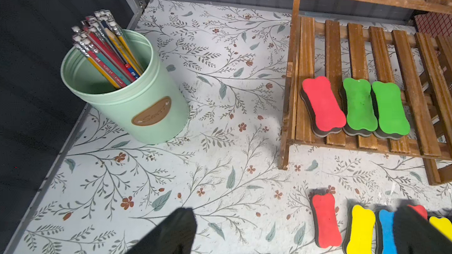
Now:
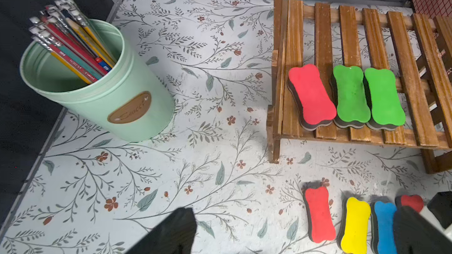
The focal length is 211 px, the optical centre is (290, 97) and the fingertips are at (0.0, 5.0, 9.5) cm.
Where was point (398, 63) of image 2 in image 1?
[402, 77]
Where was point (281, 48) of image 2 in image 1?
[294, 60]
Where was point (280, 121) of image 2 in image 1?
[293, 127]
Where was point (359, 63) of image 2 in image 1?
[366, 76]
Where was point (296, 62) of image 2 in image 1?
[308, 73]
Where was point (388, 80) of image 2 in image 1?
[393, 93]
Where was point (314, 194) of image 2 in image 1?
[321, 201]
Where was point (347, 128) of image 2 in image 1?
[356, 136]
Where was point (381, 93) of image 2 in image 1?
[387, 105]
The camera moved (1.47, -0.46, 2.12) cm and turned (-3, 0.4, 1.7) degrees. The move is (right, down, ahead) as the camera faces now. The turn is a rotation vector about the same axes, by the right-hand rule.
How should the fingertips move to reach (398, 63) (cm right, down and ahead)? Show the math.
Same point in image 1: (402, 77)
Lens distortion: small
Without the rotation = (402, 77) rotated by (3, -0.4, -1.7) degrees = (400, 63)
Shift in x = 400 - 398 = 2 px, too small to triangulate
Depth by eye: about 29.7 cm
Right of the camera: about 15.2 cm
Down from the camera: about -4.6 cm
Offset = (right, down, depth) - fingertips = (15.2, -4.6, 29.7) - (0.0, 5.0, 9.5) = (15.2, -9.6, 20.2) cm
Would the fingertips close on that exact spot? no
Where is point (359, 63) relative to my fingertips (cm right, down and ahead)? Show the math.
Same point in image 1: (366, 76)
Lens distortion: small
Without the rotation = (366, 76) rotated by (3, -0.4, -1.7) degrees = (364, 63)
Shift in x = 364 - 359 = 5 px, too small to triangulate
Depth by eye: about 28.8 cm
Right of the camera: about 9.4 cm
Down from the camera: about -4.4 cm
Offset = (right, down, depth) - fingertips = (9.4, -4.4, 28.8) - (0.0, 5.0, 9.5) = (9.4, -9.4, 19.3) cm
Would the fingertips close on that exact spot? no
